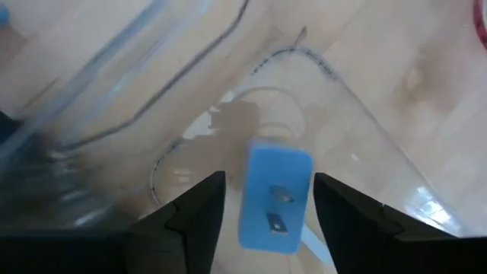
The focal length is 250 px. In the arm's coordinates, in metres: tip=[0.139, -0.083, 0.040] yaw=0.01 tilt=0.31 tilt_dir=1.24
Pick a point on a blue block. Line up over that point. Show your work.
Blue block: pixel (275, 195)
Where the gripper would land: (267, 181)
Error right in the image ≈ 0.004 m
Error up in the image ≈ -0.007 m
Image right, in the arm's axes = (cos(yaw), sin(yaw)) = (cos(0.01), sin(0.01)) = (1.000, 0.010)
Image up, in the arm's axes = (-sin(yaw), cos(yaw)) = (-0.010, 1.000)
Move = error right × image right + error up × image up = 0.004 × (1.000, 0.010) + (-0.007) × (-0.010, 1.000) = (0.004, -0.007) m
Target = tip + move = (0.139, -0.083) + (0.004, -0.007) = (0.143, -0.090) m
Length of the move = √(0.004² + (-0.007)²) = 0.008 m
Already lined up (within 0.02 m)? 0.008 < 0.02, so yes
